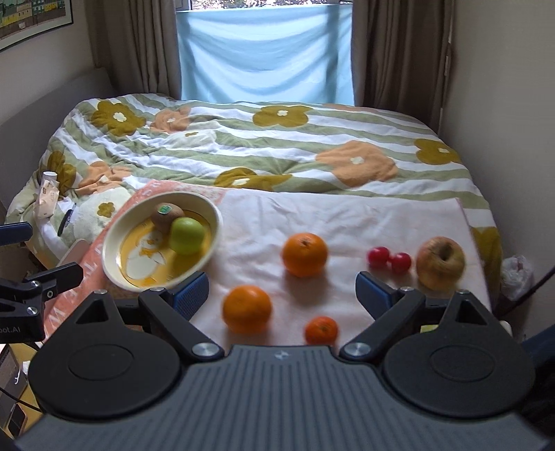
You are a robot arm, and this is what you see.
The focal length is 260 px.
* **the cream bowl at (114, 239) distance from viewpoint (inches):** 14
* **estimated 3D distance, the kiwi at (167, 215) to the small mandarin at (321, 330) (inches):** 11
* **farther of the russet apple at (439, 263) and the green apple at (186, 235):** green apple
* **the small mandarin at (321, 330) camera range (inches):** 10
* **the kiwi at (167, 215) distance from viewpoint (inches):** 14
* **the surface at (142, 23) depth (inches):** 42
